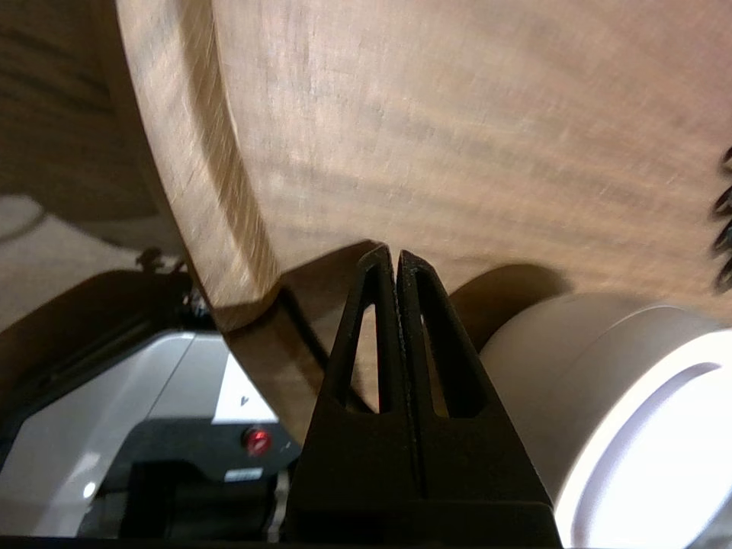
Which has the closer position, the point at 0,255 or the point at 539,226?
the point at 539,226

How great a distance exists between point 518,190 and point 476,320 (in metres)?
0.04

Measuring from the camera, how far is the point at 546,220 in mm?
152

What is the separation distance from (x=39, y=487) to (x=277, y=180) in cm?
49.9

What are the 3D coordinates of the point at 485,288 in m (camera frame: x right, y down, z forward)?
(0.035, 0.004, 0.150)

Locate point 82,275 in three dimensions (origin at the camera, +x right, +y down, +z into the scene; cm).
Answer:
(-37.1, 0.2, 63.5)

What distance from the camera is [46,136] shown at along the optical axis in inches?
22.70

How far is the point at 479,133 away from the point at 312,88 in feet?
0.15

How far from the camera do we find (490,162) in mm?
134

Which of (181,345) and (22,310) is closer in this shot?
(181,345)

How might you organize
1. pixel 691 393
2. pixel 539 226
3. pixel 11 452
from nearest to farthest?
1. pixel 691 393
2. pixel 539 226
3. pixel 11 452

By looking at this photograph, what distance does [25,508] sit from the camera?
45.1cm

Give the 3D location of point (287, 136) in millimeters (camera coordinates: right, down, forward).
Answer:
(-17, -30, 107)

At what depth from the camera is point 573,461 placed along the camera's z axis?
10.3 centimetres

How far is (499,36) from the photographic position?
124 millimetres

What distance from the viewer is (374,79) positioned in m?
0.11

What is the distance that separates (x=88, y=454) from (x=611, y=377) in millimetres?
497

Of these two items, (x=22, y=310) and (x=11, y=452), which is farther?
(x=22, y=310)

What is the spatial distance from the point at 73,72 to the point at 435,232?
605 millimetres

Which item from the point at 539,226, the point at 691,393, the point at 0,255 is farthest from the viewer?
the point at 0,255

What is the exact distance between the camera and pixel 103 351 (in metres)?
0.46

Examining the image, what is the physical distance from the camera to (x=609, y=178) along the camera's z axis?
157 mm
